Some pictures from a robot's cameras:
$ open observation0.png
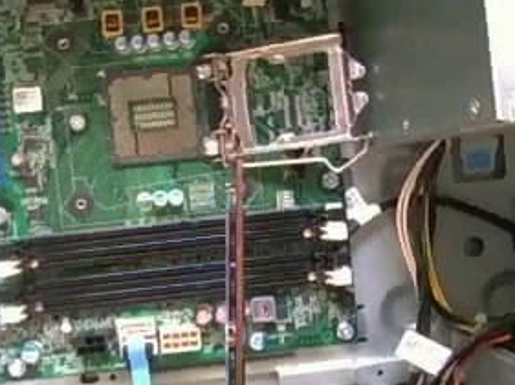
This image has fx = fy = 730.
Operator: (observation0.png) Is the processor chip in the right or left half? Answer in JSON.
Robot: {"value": "left"}
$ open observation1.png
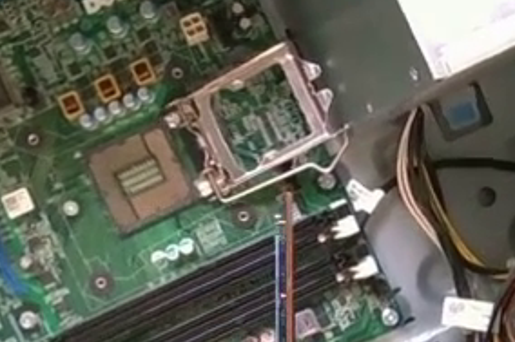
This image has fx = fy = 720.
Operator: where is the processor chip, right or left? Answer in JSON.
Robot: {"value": "left"}
